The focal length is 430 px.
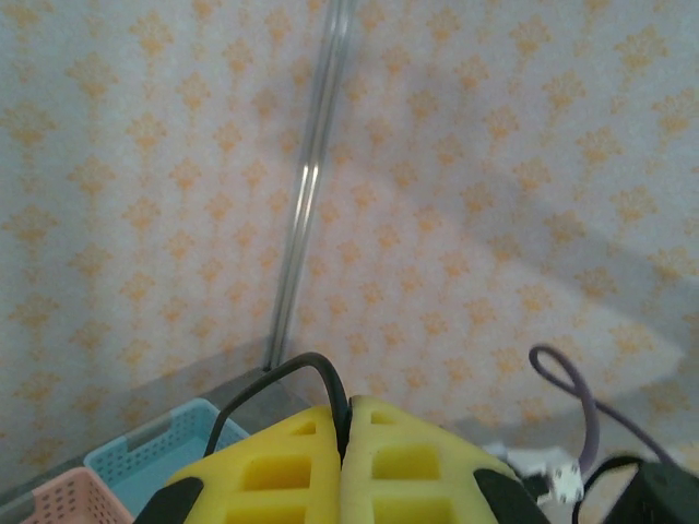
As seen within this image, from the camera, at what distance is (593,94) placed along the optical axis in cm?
59.5

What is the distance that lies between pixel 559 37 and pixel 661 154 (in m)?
0.214

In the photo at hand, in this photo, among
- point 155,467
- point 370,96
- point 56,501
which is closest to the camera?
point 56,501

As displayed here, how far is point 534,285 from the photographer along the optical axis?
688mm

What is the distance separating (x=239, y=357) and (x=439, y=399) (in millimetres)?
445

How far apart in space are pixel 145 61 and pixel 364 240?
47.7 centimetres

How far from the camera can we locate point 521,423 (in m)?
0.740

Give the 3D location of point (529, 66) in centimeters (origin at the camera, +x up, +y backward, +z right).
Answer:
(29.3, -63.3, 27.5)

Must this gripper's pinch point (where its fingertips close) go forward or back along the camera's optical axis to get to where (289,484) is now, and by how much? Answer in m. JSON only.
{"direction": "back", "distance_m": 0.024}

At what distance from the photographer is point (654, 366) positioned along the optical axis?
612 millimetres

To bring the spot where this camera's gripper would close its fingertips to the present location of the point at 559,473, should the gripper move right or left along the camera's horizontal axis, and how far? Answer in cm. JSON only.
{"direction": "right", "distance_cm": 10.8}

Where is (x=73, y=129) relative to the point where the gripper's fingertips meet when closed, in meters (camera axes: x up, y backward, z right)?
(0.199, -0.428, -0.333)

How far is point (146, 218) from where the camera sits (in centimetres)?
64.7

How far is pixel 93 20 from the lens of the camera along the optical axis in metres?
0.495

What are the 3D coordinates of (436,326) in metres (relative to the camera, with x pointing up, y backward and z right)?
(-0.119, -0.801, 0.172)

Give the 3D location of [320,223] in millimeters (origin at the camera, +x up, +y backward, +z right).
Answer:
(84, -909, -50)

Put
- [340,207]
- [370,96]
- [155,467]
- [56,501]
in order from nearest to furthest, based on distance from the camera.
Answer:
1. [56,501]
2. [155,467]
3. [370,96]
4. [340,207]

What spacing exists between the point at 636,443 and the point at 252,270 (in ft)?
2.371

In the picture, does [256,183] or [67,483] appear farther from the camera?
[256,183]

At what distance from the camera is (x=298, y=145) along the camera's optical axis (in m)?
0.850

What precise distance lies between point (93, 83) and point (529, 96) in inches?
23.52

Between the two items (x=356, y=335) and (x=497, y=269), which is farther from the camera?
(x=356, y=335)

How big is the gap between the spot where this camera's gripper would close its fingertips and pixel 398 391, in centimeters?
82.2

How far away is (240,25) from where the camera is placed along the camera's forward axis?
2.119ft

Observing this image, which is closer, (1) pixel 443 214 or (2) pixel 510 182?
(2) pixel 510 182

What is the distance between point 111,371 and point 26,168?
1.166ft

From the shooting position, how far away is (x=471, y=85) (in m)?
0.686
